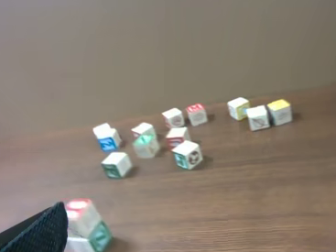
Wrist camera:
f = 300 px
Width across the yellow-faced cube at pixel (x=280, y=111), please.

~0.037 m.

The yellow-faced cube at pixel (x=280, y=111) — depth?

~0.492 m.

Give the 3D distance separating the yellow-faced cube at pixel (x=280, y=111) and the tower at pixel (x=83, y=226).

~0.329 m.

